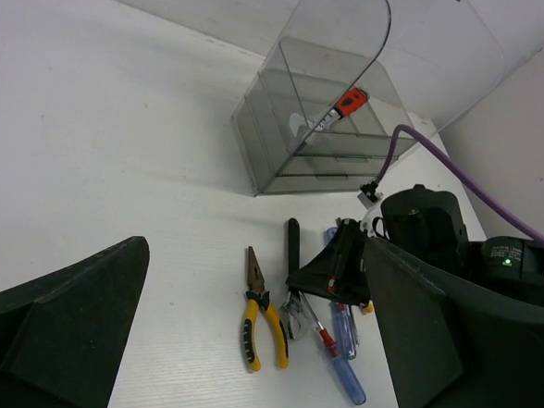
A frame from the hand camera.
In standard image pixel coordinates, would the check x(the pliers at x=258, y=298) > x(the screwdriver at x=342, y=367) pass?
No.

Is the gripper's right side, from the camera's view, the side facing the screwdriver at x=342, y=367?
Yes.

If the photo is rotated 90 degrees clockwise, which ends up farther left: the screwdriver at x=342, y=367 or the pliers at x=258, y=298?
The screwdriver.

